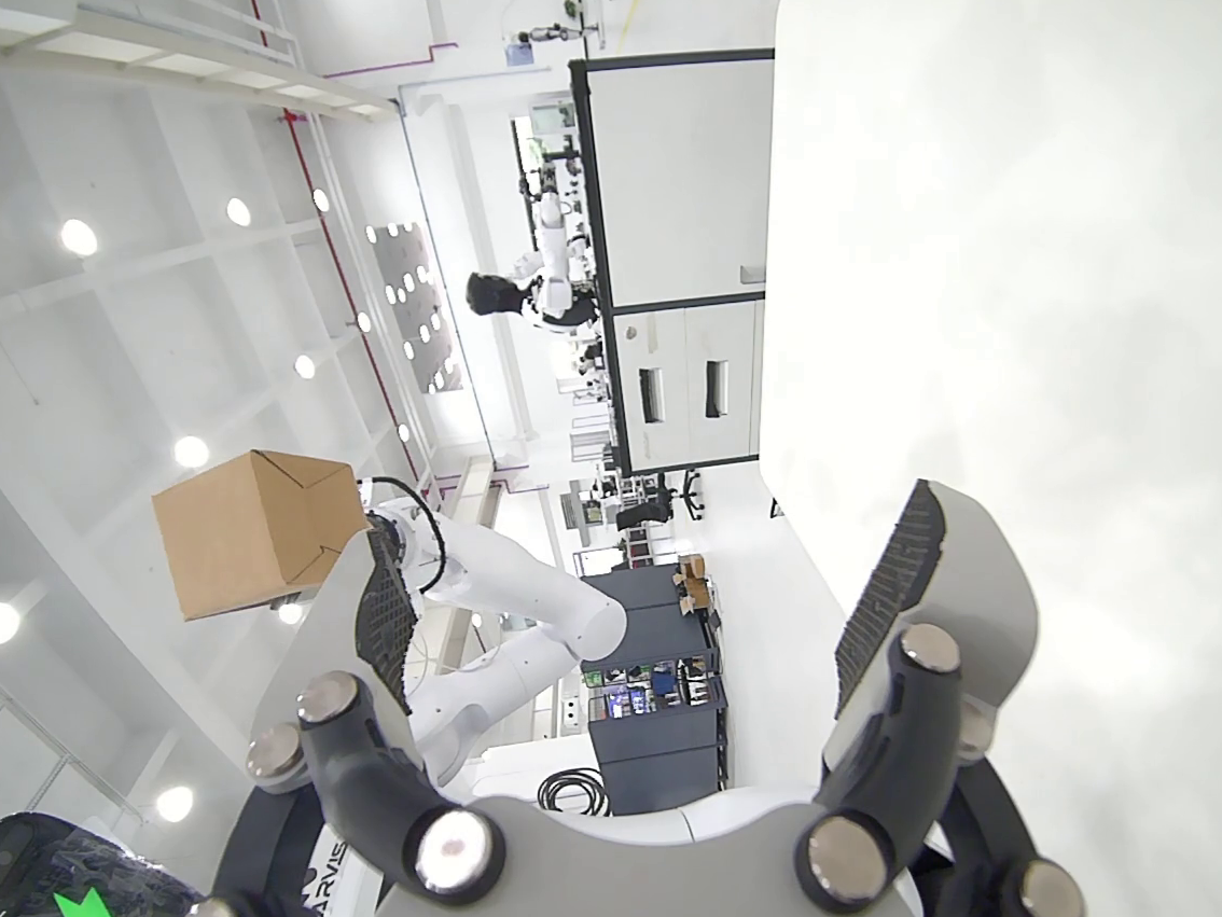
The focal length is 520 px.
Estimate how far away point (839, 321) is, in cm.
49.7
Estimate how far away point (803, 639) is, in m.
2.467
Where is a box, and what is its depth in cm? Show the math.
Pixel: (259, 527)
Endpoints: (244, 454), (281, 595)
Size in the image = √((281 − 244)² + (595 − 454)²) = 146 px
True size ≈ 8.3 cm
Depth = focal length × true size / size in the image = 520 × 8.3 / 146 = 29.6 cm
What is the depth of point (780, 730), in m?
2.962
